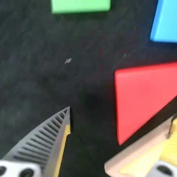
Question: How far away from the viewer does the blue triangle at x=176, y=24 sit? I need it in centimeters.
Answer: That's 11.3 cm.

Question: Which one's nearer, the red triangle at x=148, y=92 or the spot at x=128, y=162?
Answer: Pretty sure it's the red triangle at x=148, y=92.

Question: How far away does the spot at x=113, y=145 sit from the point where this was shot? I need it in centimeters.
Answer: 16.6 cm or so.

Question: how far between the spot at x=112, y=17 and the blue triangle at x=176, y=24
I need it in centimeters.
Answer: My estimate is 4.2 cm.

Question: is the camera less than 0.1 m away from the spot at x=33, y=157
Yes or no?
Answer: yes

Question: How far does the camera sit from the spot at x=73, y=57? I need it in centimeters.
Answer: That's 12.7 cm.

